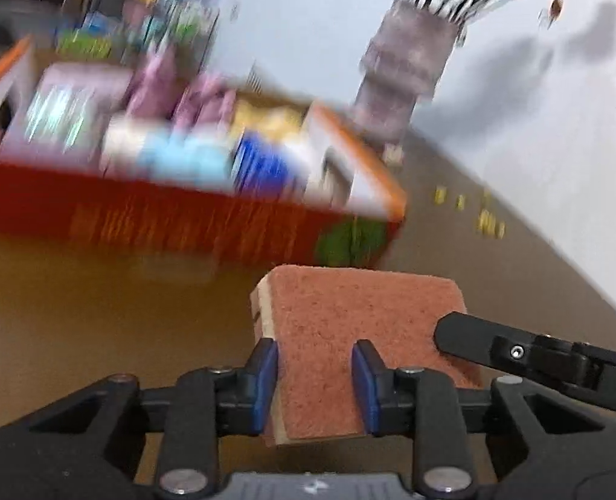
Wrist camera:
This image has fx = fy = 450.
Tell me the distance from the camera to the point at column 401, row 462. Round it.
It's roughly 0.23 m from the lens.

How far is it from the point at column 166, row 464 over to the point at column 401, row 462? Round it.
I'd say 0.21 m.

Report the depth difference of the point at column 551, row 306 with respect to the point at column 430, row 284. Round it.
0.30 m more distance.

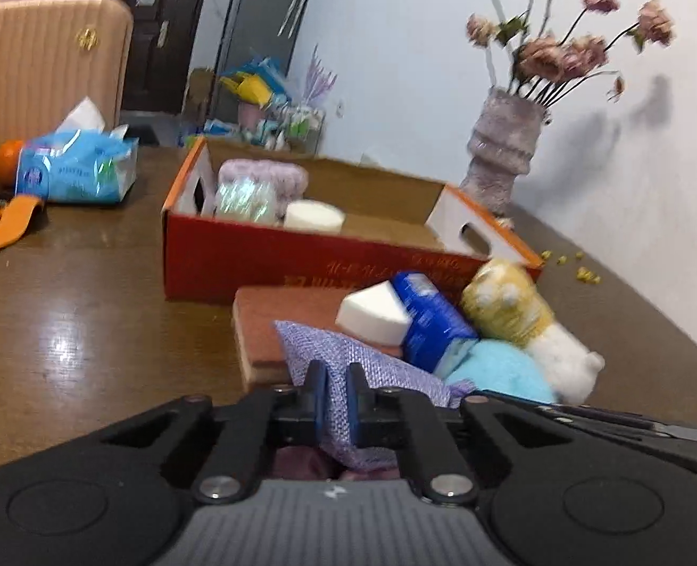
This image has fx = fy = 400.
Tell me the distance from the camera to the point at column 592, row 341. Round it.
It's roughly 0.40 m from the lens.

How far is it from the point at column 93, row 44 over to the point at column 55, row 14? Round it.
I'd say 0.08 m.

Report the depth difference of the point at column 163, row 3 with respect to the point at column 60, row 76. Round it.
2.91 m more distance.

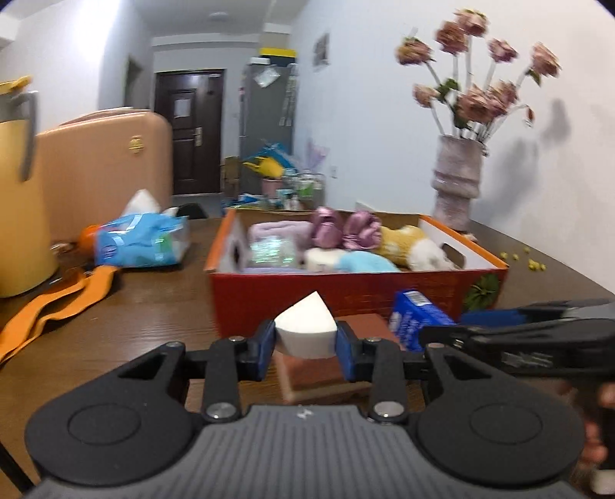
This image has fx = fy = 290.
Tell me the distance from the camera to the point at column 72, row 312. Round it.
It's roughly 0.25 m from the lens.

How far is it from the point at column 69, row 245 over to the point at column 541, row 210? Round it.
I'd say 1.11 m.

